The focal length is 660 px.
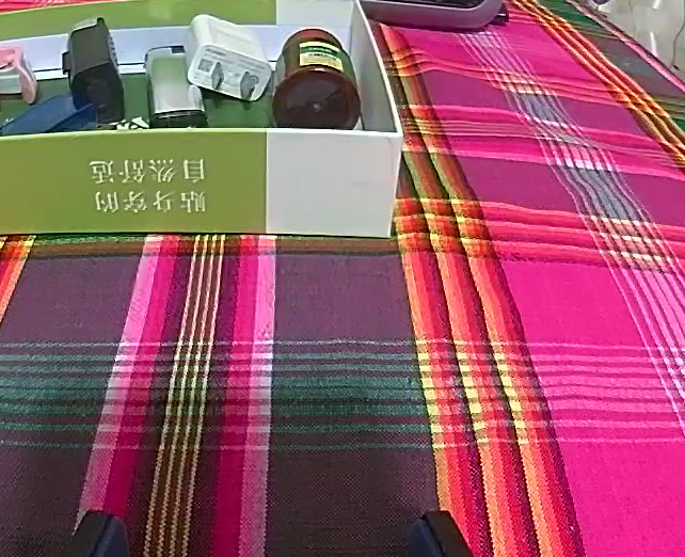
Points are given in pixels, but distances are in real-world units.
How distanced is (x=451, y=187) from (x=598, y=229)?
5.3cm

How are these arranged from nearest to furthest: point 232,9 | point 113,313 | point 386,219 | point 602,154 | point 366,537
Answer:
point 366,537 < point 113,313 < point 386,219 < point 602,154 < point 232,9

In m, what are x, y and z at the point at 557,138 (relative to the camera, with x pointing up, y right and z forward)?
(0.060, 0.091, 0.263)

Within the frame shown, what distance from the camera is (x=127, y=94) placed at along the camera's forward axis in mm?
268

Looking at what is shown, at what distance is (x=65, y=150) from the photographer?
0.169 metres

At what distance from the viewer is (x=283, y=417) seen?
0.474 feet

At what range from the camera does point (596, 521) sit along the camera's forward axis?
0.423 feet

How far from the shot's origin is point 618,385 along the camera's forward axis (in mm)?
160

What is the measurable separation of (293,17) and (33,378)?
8.30 inches

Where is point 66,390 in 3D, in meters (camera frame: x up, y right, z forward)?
(-0.026, -0.065, 0.144)

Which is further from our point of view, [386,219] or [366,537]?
[386,219]

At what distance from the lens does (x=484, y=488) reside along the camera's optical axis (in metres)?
0.134

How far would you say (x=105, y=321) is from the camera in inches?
6.42

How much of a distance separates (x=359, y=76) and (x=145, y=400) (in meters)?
0.170

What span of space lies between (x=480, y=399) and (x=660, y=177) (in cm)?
16.0

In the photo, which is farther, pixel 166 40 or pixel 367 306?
pixel 166 40

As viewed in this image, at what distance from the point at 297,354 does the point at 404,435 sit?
3.4 cm

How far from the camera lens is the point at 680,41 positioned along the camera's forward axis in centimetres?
63.1

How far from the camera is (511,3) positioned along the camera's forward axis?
45.7 cm

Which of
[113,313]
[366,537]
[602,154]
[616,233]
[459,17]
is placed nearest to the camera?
[366,537]

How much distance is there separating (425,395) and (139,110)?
0.175 metres

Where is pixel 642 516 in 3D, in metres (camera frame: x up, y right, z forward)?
(-0.051, 0.069, 0.130)

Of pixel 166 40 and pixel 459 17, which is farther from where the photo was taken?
pixel 459 17
